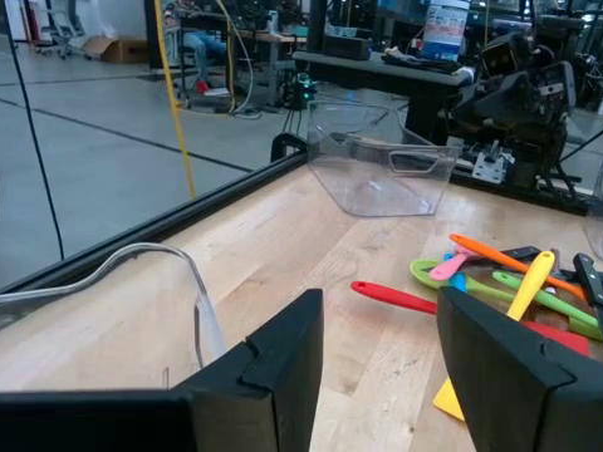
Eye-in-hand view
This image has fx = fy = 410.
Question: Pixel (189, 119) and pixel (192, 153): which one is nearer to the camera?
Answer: pixel (192, 153)

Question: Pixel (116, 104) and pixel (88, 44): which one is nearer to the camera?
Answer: pixel (116, 104)

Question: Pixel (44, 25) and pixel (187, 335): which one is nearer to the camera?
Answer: pixel (187, 335)

